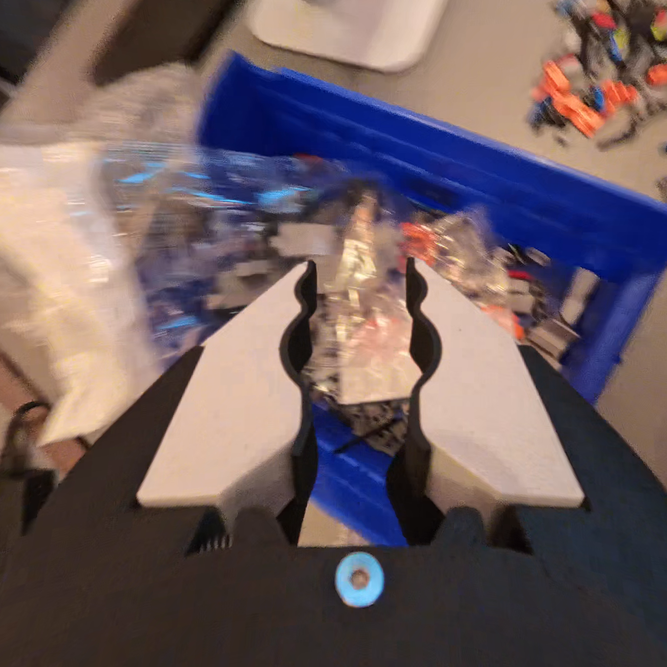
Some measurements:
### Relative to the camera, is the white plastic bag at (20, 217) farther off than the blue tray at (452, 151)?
No.

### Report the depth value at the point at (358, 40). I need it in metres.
0.32 metres.

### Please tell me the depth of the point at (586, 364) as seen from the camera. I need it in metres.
0.22 metres.

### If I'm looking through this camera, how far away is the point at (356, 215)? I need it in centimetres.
26 centimetres.

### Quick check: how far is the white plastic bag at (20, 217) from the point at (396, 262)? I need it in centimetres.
20 centimetres.

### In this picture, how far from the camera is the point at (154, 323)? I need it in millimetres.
202 millimetres.

